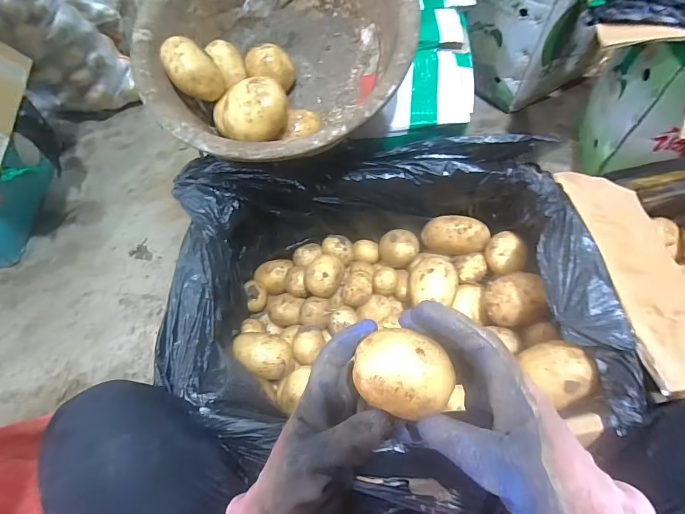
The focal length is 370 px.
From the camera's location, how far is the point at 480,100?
3.689 ft

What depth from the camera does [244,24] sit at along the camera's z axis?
60.3 centimetres

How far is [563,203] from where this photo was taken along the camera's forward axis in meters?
0.459

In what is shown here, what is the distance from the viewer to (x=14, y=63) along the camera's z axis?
866 millimetres

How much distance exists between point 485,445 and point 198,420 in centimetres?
27.7

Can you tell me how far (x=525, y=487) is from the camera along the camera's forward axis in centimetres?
20.2

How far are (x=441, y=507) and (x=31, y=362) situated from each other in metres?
0.868

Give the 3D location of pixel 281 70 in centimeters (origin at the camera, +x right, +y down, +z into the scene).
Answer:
(-9.0, -27.3, 54.4)

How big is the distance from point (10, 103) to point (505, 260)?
106.2 cm

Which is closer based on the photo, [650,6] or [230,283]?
[230,283]

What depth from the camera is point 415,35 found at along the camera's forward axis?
1.469 feet

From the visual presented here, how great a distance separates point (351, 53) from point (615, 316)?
1.664ft

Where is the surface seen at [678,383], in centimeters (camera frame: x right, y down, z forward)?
(33.2, 12.4, 36.7)

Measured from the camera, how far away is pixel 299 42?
1.981ft

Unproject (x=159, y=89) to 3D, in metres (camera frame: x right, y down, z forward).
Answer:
(-0.236, -0.216, 0.480)

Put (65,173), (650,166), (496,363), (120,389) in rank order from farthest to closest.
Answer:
1. (65,173)
2. (650,166)
3. (120,389)
4. (496,363)

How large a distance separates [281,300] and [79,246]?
683mm

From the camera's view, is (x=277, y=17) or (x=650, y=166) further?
(x=650, y=166)

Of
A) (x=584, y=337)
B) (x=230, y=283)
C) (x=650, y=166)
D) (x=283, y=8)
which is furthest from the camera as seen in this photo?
(x=650, y=166)

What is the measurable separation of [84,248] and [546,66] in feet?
4.240

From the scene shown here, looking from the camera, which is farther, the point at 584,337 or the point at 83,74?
the point at 83,74

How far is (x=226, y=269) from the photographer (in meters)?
0.506

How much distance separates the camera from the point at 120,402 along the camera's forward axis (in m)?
0.340
